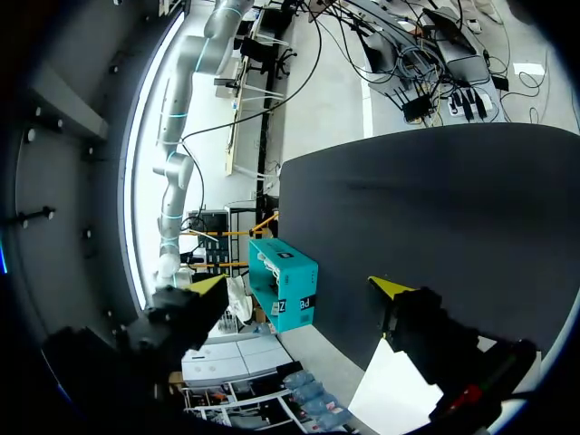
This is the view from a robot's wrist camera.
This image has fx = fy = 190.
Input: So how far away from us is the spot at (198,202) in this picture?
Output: Approx. 2975 mm.
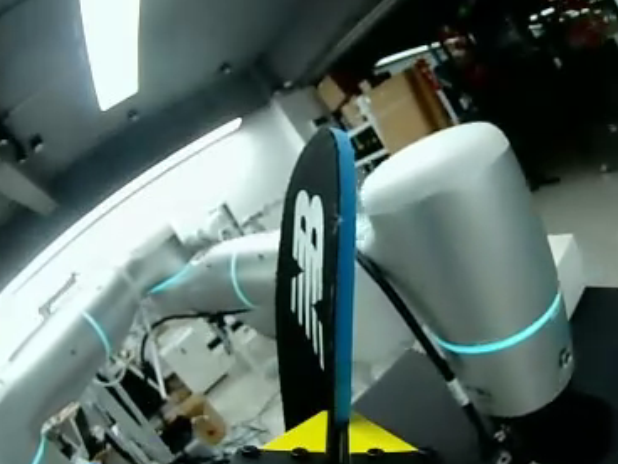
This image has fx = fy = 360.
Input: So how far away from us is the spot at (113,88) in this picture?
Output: Approx. 1887 mm.
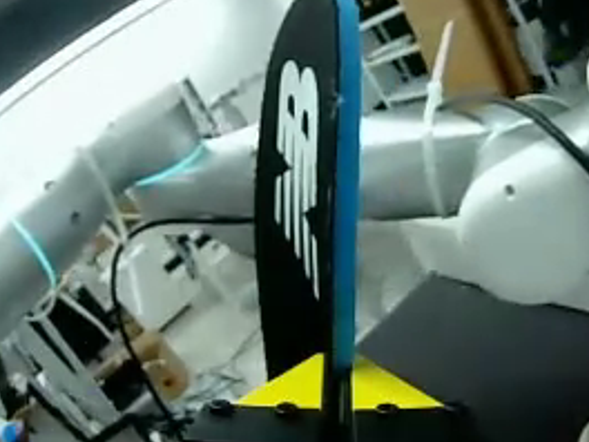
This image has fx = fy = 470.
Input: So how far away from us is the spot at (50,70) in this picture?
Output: Approx. 3953 mm.
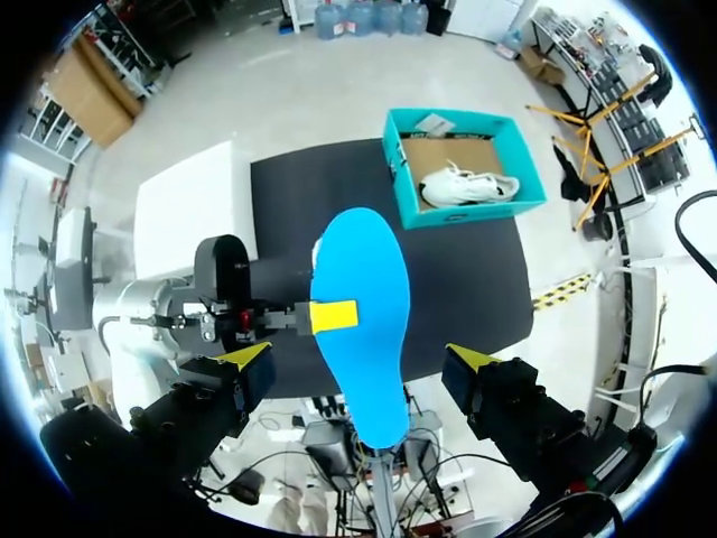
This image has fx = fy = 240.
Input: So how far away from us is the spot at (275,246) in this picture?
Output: Approx. 615 mm.
